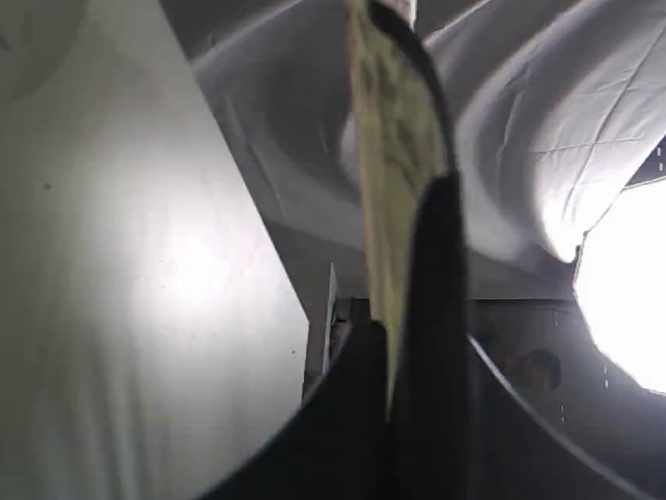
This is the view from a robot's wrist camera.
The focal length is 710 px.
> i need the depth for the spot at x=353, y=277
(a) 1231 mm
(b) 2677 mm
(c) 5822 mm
b
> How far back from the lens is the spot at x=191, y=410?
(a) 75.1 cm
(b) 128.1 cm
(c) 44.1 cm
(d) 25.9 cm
c
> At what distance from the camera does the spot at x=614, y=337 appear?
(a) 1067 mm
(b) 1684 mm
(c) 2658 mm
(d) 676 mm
c
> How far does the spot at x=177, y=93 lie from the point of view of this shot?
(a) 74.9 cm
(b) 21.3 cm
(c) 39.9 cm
c
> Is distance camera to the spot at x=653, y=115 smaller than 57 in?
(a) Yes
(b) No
b
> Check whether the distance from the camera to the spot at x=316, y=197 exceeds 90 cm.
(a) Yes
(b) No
a
